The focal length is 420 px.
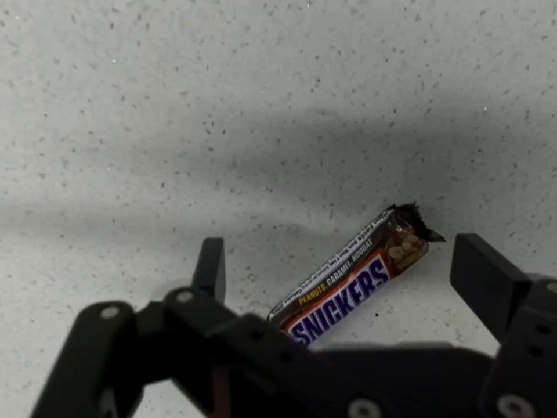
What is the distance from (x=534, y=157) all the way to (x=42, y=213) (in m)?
0.285

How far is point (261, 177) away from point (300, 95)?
0.165 ft

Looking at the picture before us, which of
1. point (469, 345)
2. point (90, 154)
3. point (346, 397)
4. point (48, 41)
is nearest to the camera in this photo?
point (346, 397)

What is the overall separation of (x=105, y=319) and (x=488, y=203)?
236 mm

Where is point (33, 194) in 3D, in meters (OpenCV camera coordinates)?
(-0.137, -0.008, 0.231)

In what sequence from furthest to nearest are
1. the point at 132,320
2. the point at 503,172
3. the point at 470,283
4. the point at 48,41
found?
1. the point at 503,172
2. the point at 48,41
3. the point at 470,283
4. the point at 132,320

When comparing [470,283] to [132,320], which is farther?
[470,283]

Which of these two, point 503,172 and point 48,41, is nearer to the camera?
point 48,41

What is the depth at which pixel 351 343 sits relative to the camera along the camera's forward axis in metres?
0.298

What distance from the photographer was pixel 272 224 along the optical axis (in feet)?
0.835

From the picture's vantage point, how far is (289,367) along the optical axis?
0.080m

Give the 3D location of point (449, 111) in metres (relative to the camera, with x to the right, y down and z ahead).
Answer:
(0.093, -0.053, 0.236)

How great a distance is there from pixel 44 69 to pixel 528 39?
0.246 meters

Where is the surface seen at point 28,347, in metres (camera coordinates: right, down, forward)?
(-0.166, 0.092, 0.275)

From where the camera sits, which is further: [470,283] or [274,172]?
[274,172]

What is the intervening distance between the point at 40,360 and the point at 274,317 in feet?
0.531

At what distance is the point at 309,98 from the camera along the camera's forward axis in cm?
22.4

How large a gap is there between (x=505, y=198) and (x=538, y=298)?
170 millimetres

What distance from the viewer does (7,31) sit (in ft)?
0.641

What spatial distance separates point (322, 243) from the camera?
0.865 feet

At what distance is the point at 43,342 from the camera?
0.901 ft

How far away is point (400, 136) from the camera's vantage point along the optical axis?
23.9 centimetres

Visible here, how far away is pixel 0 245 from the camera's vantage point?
9.53 inches
